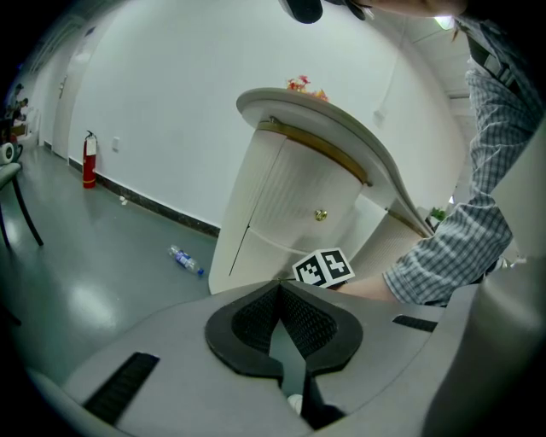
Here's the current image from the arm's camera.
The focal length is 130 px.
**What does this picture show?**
A fisheye view over a gripper's dark jaws shows a white cabinet with a gold-coloured knob against a white wall, with an arm in a checked sleeve reaching in from the right.

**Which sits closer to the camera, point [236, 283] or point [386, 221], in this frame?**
Point [236, 283].

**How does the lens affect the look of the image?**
Fisheye distortion with dark corners

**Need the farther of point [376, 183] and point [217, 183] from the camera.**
Point [217, 183].

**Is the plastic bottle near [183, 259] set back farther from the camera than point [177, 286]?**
Yes.

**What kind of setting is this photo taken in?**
An indoor room with a smooth grey-green floor

